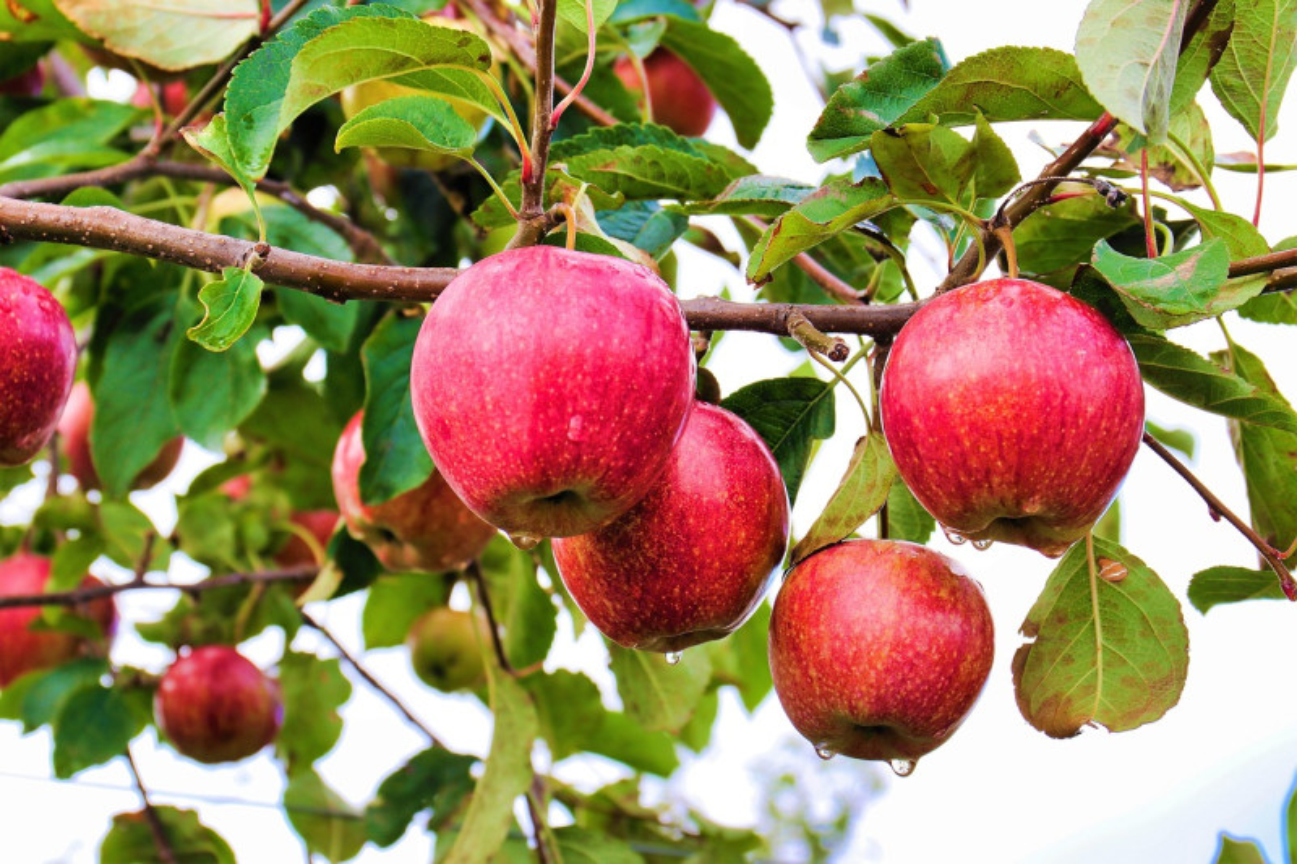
Operator: Of the two, the thin twig at <372, 680> and the green leaf at <1007, 89>, which is closest to the camera? Reply in plain English.
Robot: The green leaf is the nearer one.
Operator: Jaw opening for the apple at <553, 386>? Reply in plain English.
Robot: I'd say 75 mm.
Operator: At what distance from the camera does the apple at <553, 386> appear? Reply in plain English.
Robot: That's 479 mm.
